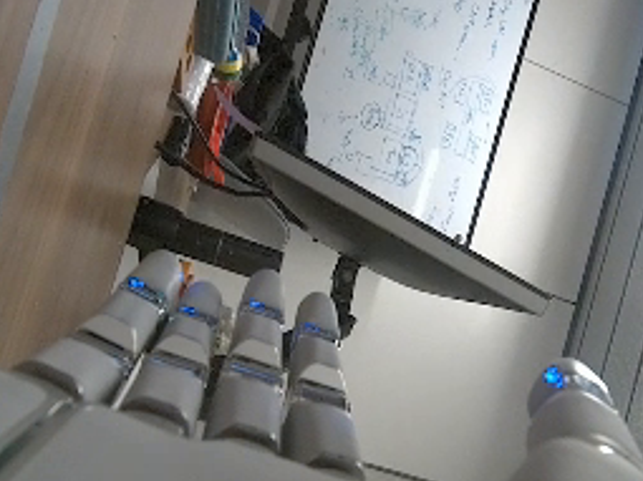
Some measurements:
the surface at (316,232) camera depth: 71 centimetres
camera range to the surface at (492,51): 220 centimetres
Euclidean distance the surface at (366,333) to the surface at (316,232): 166 centimetres
